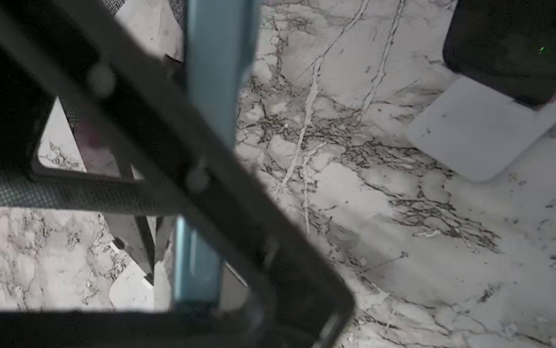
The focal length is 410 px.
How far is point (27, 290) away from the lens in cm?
38.9

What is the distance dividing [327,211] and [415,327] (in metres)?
0.098

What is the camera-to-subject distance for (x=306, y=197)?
355mm

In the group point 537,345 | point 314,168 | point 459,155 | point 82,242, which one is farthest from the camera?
point 82,242

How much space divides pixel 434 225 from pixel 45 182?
269 millimetres

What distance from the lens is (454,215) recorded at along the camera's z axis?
31.6cm

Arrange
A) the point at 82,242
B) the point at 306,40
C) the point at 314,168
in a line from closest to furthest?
the point at 314,168, the point at 82,242, the point at 306,40

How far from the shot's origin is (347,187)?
1.144 feet

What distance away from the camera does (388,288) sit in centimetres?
30.2

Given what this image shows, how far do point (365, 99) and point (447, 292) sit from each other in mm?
162

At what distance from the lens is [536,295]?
11.07 inches

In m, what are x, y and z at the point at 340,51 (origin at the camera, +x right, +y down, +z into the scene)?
(0.050, -0.102, 0.422)

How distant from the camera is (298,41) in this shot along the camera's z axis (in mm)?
446

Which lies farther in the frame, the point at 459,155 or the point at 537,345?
the point at 459,155

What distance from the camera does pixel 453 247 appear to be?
0.306 meters

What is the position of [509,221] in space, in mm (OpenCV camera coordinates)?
(137, 30, 306)

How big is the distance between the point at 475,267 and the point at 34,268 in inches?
15.87

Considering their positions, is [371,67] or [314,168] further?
[371,67]

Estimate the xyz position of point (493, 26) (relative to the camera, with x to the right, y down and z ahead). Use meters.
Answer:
(0.117, -0.077, 0.294)

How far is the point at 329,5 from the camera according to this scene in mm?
456

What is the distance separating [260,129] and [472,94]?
0.525ft

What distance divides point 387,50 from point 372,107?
56 mm

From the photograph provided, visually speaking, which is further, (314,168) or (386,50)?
(386,50)
